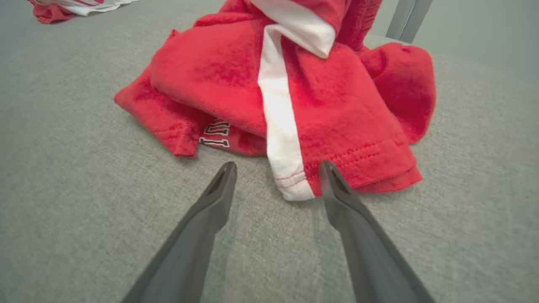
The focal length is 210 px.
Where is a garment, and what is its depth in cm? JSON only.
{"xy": [236, 75], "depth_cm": 12.4}
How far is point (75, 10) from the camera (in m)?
0.301
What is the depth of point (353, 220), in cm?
7.3
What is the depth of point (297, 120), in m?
0.107
